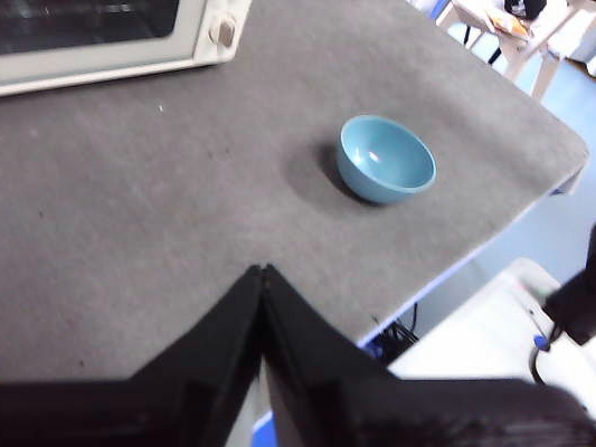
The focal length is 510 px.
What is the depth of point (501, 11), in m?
2.09
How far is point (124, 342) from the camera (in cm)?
41.1
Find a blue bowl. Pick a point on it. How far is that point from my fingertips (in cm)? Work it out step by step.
Where the fingertips would meet: at (265, 301), depth ~ 12.3 cm
Blue bowl: at (386, 158), depth ~ 64.7 cm
Ahead = object depth - fingertip depth = 64.7 - 12.3 = 52.4 cm
Right of the fingertips ~ 15.9 cm
Down from the fingertips ~ -5.7 cm
Straight-line distance = sqrt(ahead**2 + right**2 + down**2) = sqrt(52.4**2 + 15.9**2 + (-5.7)**2) = 55.1 cm
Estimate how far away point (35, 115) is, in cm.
54.1
